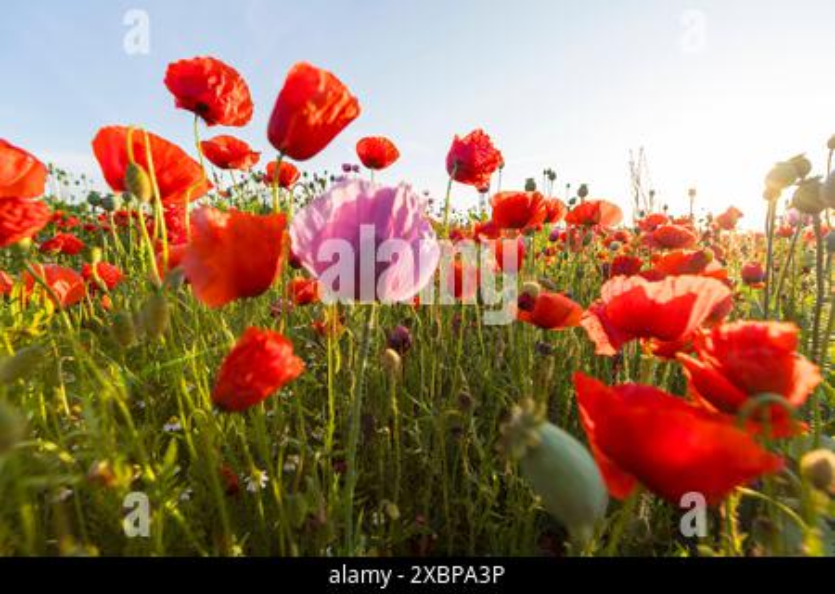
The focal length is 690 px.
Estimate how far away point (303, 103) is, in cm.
43.9
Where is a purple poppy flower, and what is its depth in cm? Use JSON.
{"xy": [366, 242], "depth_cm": 36.4}
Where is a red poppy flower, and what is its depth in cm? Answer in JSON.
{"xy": [667, 444], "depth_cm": 26.2}
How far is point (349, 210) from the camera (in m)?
0.363
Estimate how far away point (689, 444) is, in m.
0.259
